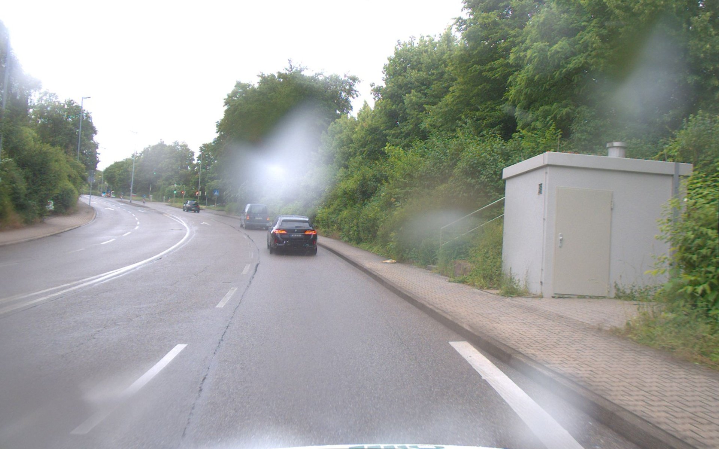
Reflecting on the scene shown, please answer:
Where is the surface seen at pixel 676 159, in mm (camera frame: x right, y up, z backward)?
(7059, 1321, -13744)

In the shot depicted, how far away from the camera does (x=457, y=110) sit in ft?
102

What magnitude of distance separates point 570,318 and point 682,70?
12.0 metres

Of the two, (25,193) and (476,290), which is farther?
(25,193)

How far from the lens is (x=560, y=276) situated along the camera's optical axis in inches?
467

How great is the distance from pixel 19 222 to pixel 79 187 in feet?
73.7

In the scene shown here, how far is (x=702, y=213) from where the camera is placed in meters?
7.04

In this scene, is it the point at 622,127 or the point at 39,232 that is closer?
the point at 622,127

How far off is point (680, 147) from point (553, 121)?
31.3ft

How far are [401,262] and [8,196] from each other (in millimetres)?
20411

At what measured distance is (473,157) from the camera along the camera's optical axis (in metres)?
19.9

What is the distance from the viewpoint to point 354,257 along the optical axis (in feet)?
71.8

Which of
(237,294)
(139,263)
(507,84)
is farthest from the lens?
(507,84)

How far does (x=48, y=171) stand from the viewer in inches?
1341

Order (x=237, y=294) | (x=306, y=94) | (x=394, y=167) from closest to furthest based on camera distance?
(x=237, y=294), (x=394, y=167), (x=306, y=94)

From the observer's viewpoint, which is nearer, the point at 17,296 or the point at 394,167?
the point at 17,296

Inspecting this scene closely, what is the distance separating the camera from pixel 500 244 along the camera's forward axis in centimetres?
1473

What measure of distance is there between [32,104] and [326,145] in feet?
98.6

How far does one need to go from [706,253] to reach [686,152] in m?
7.30

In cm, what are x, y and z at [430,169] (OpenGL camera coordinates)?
(252, 189, -2334)

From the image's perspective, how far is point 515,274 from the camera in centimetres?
1348

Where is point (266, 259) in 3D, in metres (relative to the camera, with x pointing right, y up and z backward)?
(-3.65, -1.35, -22.39)

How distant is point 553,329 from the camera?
26.1ft
